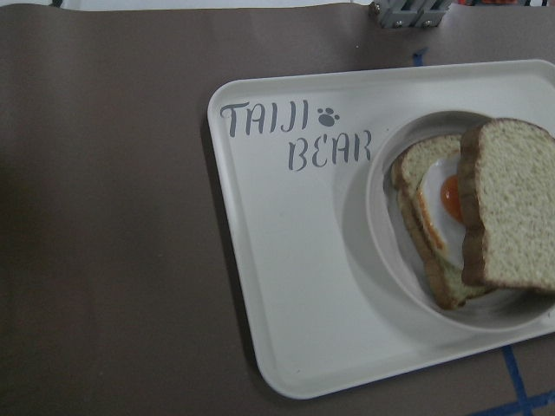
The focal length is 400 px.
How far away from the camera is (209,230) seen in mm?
320

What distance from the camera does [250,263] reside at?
31.7 centimetres

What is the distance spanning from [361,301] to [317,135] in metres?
0.147

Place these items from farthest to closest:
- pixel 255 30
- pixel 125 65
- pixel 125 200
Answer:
pixel 255 30 > pixel 125 65 > pixel 125 200

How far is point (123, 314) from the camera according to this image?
0.293 metres

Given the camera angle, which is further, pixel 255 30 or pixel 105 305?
pixel 255 30

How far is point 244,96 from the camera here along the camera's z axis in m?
0.352

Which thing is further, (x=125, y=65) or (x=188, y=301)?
(x=125, y=65)

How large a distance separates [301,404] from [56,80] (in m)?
0.321

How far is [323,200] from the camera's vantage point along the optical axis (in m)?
0.343

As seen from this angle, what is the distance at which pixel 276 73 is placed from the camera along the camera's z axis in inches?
14.44

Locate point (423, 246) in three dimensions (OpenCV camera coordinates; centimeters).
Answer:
(11.9, 3.0, 32.7)

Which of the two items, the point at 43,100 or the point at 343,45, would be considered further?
the point at 343,45

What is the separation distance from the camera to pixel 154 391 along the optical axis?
0.931ft

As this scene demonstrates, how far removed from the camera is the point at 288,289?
0.318 meters

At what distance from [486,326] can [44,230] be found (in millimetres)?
349

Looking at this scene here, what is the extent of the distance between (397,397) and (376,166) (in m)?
0.185

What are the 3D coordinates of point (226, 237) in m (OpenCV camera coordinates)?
(-0.040, 0.022, 0.321)

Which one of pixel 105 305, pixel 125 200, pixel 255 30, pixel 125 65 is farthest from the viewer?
pixel 255 30

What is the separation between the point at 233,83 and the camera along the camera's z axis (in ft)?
1.132

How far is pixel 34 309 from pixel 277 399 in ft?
0.608

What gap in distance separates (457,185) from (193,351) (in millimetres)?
242

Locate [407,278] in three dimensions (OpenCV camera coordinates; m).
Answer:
(0.107, 0.057, 0.332)
